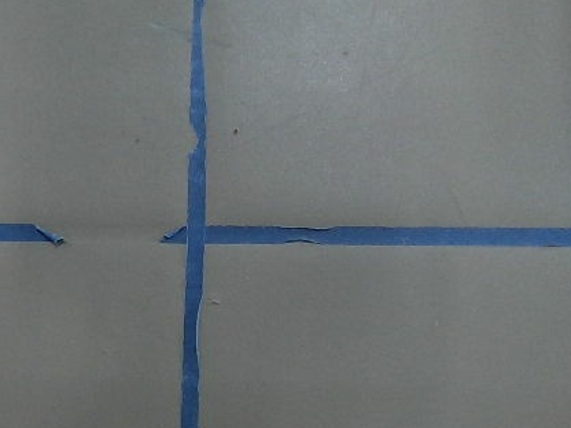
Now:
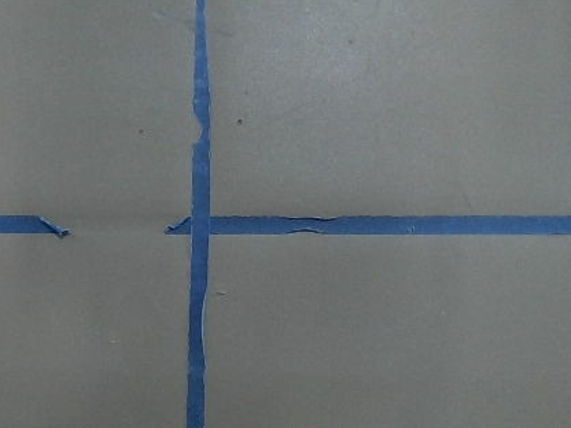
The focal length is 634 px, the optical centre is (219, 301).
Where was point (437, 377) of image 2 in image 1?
[430, 388]
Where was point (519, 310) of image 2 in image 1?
[512, 321]
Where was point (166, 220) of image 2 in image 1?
[162, 229]
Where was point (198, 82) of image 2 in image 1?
[194, 93]
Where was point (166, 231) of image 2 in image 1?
[162, 240]
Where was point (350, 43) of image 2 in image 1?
[346, 55]
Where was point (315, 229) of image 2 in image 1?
[309, 239]
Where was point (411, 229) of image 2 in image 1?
[405, 240]
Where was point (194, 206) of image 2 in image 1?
[189, 215]
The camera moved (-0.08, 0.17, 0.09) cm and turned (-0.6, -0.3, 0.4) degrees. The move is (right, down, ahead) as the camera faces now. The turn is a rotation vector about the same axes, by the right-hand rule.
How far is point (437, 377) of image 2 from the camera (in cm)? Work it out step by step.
Match in image 1: (430, 388)
Lens distortion: small
Without the rotation = (430, 388) rotated by (0.6, 0.3, -0.4) degrees = (434, 380)
Disparity in x = 434 - 437 = -3 px, too small to triangulate
Estimated depth ≈ 33.4 cm
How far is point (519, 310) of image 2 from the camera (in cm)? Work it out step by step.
Match in image 1: (512, 321)
Lens distortion: small
Without the rotation = (512, 321) rotated by (0.6, 0.3, -0.4) degrees = (516, 312)
Disparity in x = 516 - 519 = -3 px, too small to triangulate
Estimated depth ≈ 33.3 cm
